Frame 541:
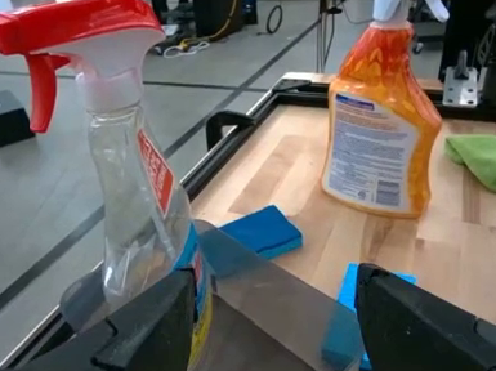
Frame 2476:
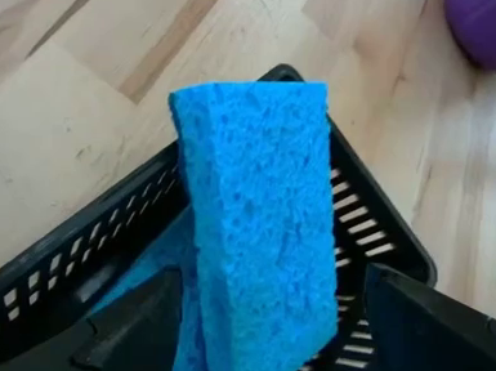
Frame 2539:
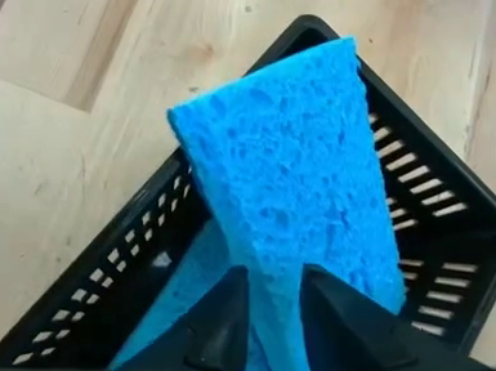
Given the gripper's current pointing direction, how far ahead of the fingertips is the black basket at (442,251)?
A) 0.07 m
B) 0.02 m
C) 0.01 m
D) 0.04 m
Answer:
D
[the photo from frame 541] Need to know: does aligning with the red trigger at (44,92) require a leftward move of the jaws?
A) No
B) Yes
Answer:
B
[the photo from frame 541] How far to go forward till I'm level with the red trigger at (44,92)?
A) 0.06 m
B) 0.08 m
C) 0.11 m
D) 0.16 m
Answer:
C
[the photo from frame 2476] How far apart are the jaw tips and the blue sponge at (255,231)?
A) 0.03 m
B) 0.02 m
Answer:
B
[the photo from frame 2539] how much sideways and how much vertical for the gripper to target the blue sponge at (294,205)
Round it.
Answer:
Right by 0.00 m and up by 0.02 m.
